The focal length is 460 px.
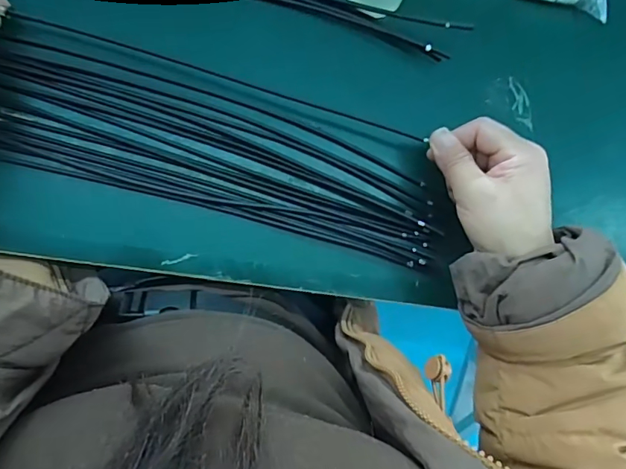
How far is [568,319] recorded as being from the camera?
0.276 metres

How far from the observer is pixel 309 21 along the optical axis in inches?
14.60

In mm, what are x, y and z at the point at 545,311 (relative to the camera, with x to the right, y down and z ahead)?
(136, 45, 278)

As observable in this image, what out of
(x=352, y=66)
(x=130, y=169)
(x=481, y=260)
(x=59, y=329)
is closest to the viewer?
(x=59, y=329)

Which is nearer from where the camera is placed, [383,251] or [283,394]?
[283,394]

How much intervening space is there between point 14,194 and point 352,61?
281mm

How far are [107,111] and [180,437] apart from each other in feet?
0.917

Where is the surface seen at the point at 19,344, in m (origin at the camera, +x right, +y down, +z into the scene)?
(-0.108, 0.040, 0.163)

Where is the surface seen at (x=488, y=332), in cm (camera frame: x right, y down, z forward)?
(11.6, 6.5, 31.3)

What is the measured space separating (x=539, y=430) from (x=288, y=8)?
0.351m

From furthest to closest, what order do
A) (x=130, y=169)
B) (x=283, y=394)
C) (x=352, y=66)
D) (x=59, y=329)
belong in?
(x=352, y=66)
(x=130, y=169)
(x=283, y=394)
(x=59, y=329)

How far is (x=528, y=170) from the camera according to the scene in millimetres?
312

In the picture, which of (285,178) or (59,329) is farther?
(285,178)

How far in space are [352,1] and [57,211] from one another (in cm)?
28.1

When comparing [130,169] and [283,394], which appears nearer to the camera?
[283,394]

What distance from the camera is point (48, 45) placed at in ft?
1.078

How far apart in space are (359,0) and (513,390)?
1.013 ft

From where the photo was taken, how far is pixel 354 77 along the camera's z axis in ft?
1.253

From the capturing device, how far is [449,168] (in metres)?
0.329

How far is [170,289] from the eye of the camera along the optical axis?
1.111 feet

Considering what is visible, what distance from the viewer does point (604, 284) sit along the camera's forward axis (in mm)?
278

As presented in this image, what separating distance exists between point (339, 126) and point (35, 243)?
250mm

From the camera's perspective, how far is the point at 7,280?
0.163m
